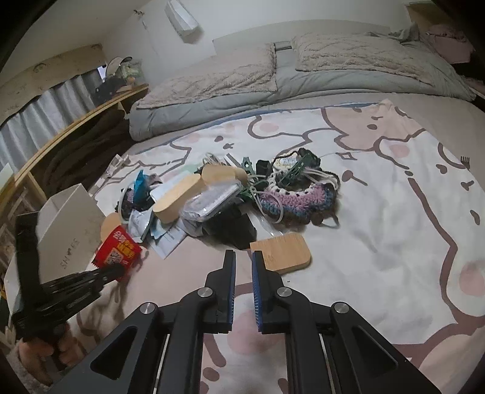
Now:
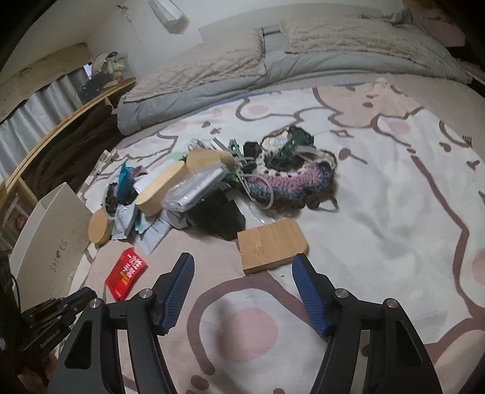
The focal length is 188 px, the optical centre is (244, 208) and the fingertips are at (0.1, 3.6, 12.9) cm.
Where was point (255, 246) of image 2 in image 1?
[265, 255]
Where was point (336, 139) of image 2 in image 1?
[341, 161]
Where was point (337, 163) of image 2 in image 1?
[340, 185]
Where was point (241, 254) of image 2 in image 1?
[252, 262]
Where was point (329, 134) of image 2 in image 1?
[335, 156]
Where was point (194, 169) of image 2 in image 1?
[209, 183]
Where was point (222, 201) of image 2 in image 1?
[237, 214]
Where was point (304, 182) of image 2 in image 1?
[310, 201]
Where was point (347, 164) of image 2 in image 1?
[349, 185]
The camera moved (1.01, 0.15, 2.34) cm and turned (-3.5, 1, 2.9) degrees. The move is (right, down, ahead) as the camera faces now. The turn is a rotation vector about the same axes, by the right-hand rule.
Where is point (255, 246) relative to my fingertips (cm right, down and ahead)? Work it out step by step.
Match in image 1: (265, 255)
Lens distortion: small
Corrected for the turn = (265, 255) rotated by (3.5, -1, -2.9) degrees = (263, 242)
Shift in x = 263 - 255 = 8 px, too small to triangulate
Depth by eye: about 15.2 cm
Right of the camera = (x - centre x) * depth / focal length = (255 - 244) * 15.2 / 188 = 0.9 cm
Down from the camera = (y - centre y) * depth / focal length = (246 - 208) * 15.2 / 188 = 3.1 cm
From the fingertips = (right, down, depth) - fingertips = (0.9, 3.1, 15.2) - (0.1, 3.6, 12.9) = (0.8, -0.5, 2.3) cm
Between the fingers? no
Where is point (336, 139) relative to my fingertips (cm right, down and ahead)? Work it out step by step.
Match in image 1: (341, 161)
Lens distortion: too large to triangulate
Depth by eye: about 21.3 cm
Right of the camera: about 12.2 cm
Down from the camera: about -9.1 cm
From the fingertips = (right, down, depth) - fingertips = (12.2, -9.1, 21.3) - (0.1, 3.6, 12.9) = (12.1, -12.7, 8.4) cm
Between the fingers? no
